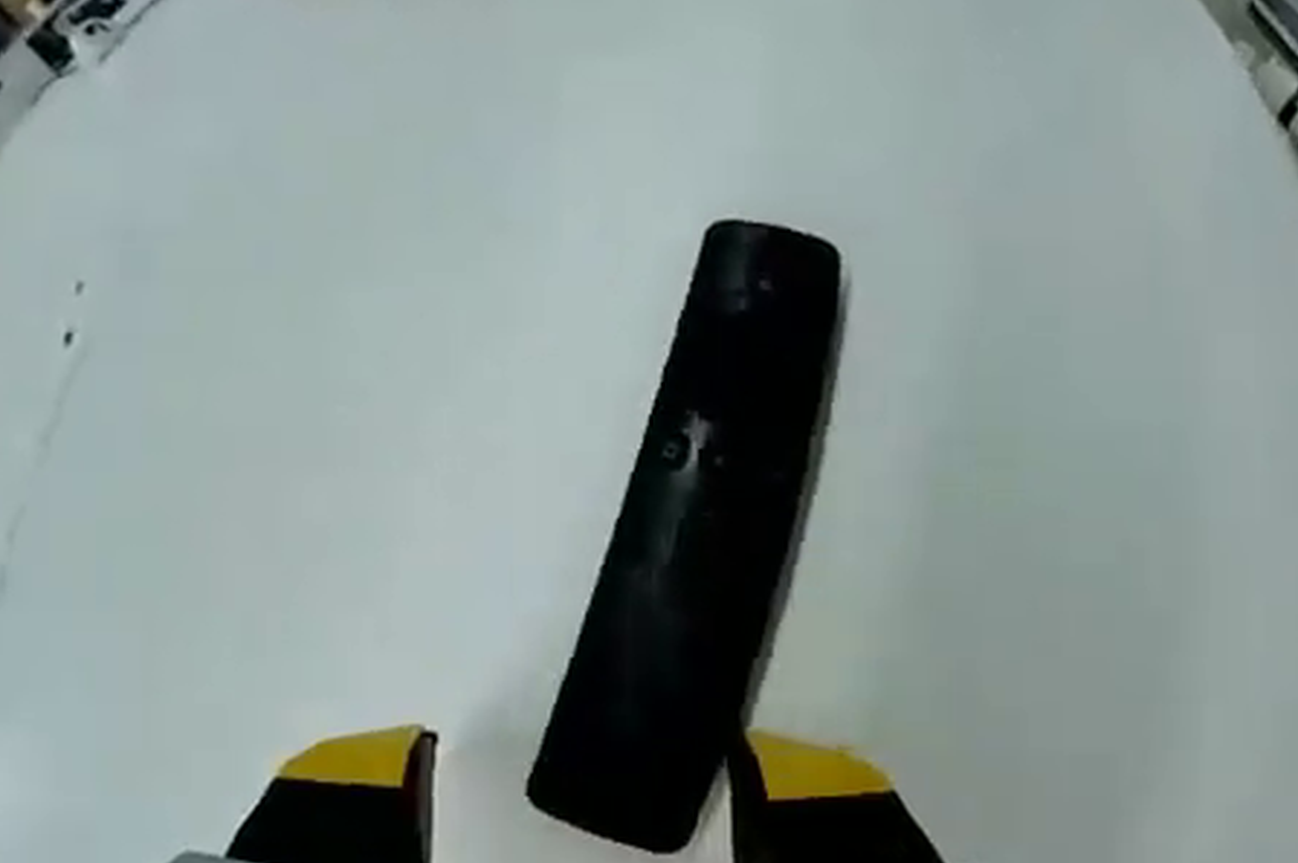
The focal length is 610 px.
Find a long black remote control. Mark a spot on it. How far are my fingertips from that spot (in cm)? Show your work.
Where the fingertips would meet: at (580, 667), depth ~ 12.4 cm
Long black remote control: at (647, 725), depth ~ 11.3 cm
Ahead = object depth - fingertip depth = 11.3 - 12.4 = -1.1 cm
Right of the fingertips ~ 1.4 cm
Down from the fingertips ~ 0.9 cm
Total distance = sqrt(ahead**2 + right**2 + down**2) = sqrt((-1.1)**2 + 1.4**2 + 0.9**2) = 2.0 cm
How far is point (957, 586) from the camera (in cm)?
12.1
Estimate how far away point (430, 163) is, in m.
0.197
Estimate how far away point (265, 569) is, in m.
0.155
